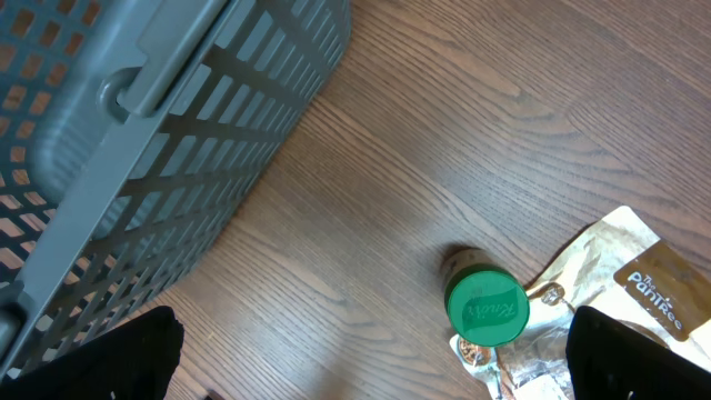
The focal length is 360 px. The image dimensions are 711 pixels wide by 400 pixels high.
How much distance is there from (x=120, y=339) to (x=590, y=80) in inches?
16.45

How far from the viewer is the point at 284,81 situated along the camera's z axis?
25.2cm

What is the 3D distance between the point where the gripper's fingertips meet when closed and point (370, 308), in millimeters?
318

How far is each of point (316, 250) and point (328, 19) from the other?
24.0cm

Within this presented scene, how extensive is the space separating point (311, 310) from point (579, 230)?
0.296 meters

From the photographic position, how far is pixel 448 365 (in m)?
0.393

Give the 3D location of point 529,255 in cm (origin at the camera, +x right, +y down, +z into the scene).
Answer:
(17.8, 5.5, 37.1)

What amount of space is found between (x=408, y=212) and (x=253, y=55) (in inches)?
9.67

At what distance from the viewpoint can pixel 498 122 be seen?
36.5 centimetres

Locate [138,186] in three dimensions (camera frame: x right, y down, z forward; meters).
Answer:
(-0.103, -0.007, 0.169)

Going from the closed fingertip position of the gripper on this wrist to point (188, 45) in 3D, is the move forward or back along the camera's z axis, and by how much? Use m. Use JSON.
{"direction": "forward", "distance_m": 0.021}

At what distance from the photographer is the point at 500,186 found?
370mm

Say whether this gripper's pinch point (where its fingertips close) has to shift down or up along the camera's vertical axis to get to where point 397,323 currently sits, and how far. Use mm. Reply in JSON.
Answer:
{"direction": "down", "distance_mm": 101}

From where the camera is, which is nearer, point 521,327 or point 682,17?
point 521,327

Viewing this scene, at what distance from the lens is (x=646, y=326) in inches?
13.08

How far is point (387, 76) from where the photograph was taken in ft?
1.239

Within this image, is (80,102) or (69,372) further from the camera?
(80,102)

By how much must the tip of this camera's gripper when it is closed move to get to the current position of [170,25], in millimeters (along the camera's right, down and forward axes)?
(-59, -90, 20)

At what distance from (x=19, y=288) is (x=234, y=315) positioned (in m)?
0.309

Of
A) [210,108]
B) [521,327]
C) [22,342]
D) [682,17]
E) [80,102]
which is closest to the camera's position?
[22,342]

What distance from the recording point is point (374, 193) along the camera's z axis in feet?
1.279

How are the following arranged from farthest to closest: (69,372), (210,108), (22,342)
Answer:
(210,108) > (22,342) > (69,372)

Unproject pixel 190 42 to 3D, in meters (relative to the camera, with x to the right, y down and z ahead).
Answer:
(-0.054, -0.051, 0.116)

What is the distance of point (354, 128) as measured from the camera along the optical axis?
0.387 m

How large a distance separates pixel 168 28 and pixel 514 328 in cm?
31.1

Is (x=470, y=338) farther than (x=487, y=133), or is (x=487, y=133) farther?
(x=487, y=133)

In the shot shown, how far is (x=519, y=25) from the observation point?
0.355 meters
